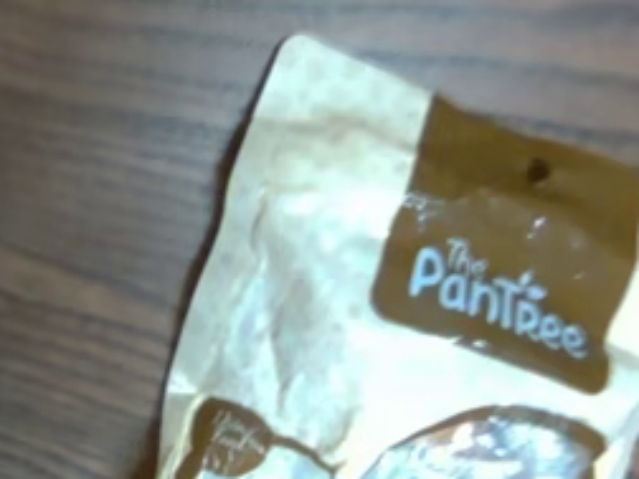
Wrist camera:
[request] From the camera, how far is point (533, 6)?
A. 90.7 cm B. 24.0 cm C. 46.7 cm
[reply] B
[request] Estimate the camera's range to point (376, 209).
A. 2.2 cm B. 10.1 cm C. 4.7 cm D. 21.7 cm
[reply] D
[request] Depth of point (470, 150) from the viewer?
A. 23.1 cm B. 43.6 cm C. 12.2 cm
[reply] A
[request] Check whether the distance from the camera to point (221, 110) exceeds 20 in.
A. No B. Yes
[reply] A
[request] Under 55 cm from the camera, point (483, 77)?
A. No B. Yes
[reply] B
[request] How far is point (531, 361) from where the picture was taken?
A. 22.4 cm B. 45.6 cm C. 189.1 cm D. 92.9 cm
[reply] A
